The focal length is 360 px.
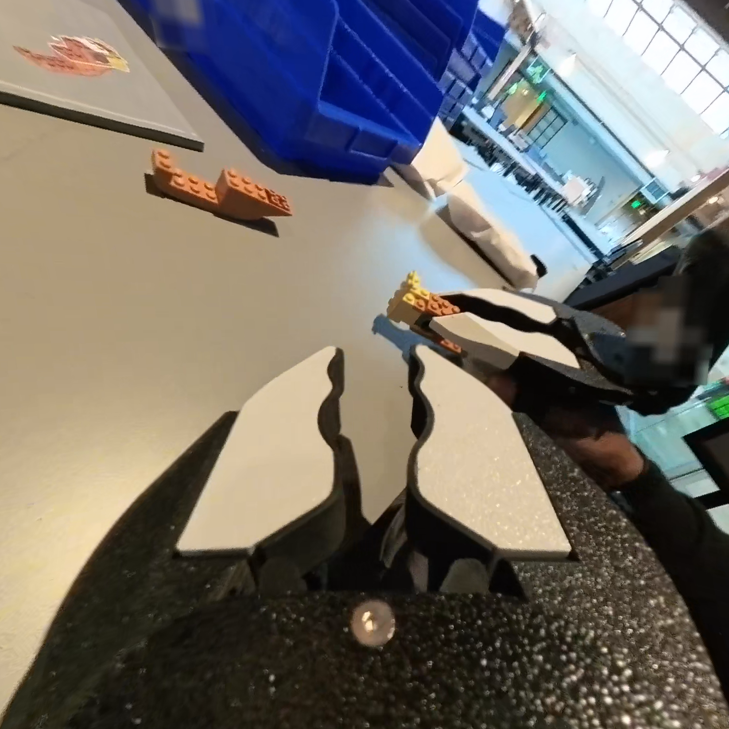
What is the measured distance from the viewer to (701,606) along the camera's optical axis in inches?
8.92

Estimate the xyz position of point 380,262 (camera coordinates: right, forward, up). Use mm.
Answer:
(14, 303, 86)

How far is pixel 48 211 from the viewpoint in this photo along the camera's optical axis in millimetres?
149

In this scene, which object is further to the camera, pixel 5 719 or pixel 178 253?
pixel 178 253

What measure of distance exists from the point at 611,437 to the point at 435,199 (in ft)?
1.388

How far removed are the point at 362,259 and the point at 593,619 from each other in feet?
0.879

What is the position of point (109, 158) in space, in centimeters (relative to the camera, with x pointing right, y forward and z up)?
(-12.6, 18.7, 10.2)

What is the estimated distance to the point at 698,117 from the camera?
15.287 feet

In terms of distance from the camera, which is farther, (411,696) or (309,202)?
(309,202)

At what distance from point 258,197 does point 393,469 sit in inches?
6.72

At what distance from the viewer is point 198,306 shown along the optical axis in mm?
164

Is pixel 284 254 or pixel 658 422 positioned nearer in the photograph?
pixel 284 254

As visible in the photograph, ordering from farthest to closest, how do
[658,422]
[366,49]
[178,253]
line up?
[658,422] > [366,49] > [178,253]

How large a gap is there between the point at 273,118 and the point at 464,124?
14.232 feet

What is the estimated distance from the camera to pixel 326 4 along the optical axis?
23.3 cm

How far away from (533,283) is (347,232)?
327 millimetres

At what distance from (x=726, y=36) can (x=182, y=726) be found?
6631 millimetres

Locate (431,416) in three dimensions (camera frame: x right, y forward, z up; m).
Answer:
(0.017, 0.091, -0.013)

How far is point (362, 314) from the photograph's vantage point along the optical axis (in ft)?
0.788

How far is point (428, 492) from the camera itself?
0.232ft

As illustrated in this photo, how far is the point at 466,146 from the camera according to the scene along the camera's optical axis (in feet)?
4.993

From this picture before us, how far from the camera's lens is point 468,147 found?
1600 millimetres

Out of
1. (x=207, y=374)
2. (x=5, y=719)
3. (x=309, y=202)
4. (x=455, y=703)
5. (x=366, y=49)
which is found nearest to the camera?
(x=455, y=703)
